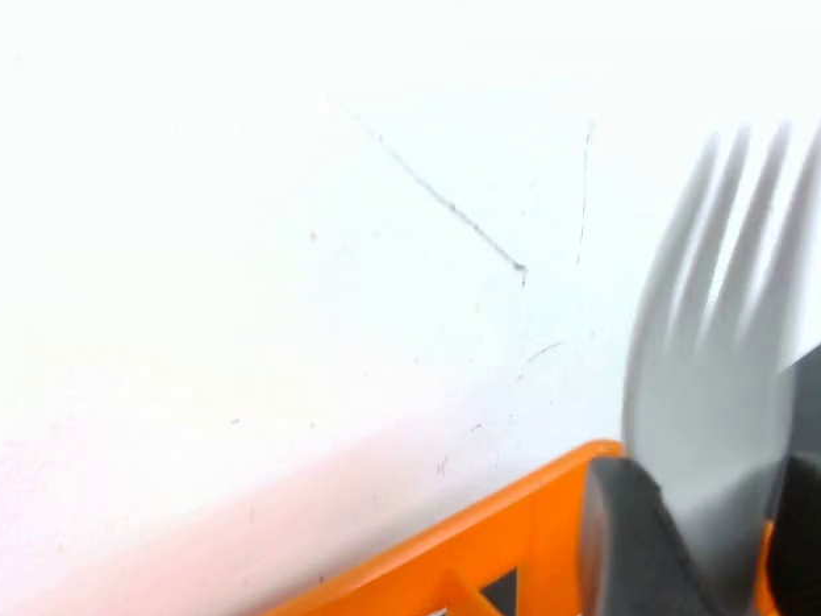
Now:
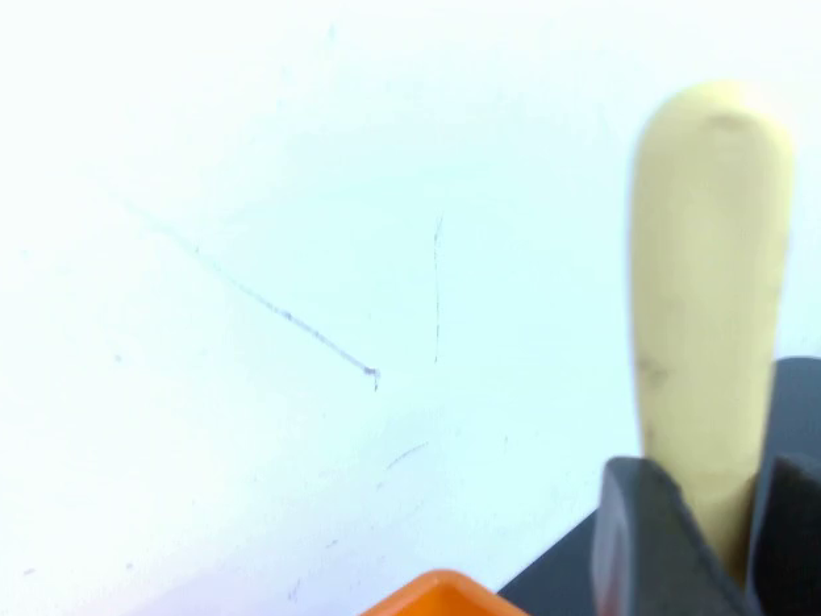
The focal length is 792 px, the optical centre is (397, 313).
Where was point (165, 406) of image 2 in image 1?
[347, 283]
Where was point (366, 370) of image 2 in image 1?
[516, 266]
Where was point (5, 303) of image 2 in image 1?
[227, 178]
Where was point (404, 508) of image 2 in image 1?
[540, 401]
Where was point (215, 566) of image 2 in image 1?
[379, 434]
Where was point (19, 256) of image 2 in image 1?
[240, 135]
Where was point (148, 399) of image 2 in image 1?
[334, 276]
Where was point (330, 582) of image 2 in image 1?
[473, 461]
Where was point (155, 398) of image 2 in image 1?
[340, 276]
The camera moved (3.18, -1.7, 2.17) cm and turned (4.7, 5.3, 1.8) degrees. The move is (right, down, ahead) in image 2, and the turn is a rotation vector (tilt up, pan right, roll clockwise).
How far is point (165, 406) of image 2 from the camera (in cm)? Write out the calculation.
Same point in image 1: (347, 283)
Lens distortion: small
Without the rotation = (347, 283) rotated by (-4.7, -5.3, -1.8) degrees = (273, 351)
Shift in x = 273 - 165 = 108 px
Pixels from centre = 273 - 397 = -124 px
Depth = (focal length * move right - pixels from centre * move ahead) / shift = (792 * 3.18 - (-124) * 2.17) / 108 = (2518.56 - (-269.08)) / 108 = 2787.64 / 108 = 25.8 cm
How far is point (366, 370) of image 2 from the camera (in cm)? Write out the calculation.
Same point in image 1: (516, 266)
Lens distortion: small
Without the rotation = (516, 266) rotated by (-4.7, -5.3, -1.8) degrees = (441, 329)
Shift in x = 441 - 366 = 75 px
Pixels from centre = 441 - 397 = 44 px
Depth = (focal length * move right - pixels from centre * move ahead) / shift = (792 * 3.18 - 44 * 2.17) / 75 = (2518.56 - 95.48) / 75 = 2423.08 / 75 = 32.3 cm
